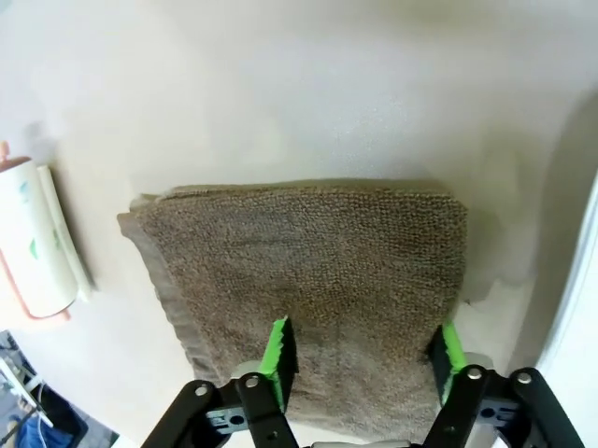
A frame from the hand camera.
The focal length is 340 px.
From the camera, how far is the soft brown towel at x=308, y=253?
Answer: 14.1 cm
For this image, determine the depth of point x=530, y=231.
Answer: 10.8 cm
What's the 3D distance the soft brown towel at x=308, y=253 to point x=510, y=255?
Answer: 8.3 cm
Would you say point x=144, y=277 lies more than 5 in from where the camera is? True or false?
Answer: True
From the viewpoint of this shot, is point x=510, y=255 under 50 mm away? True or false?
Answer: False
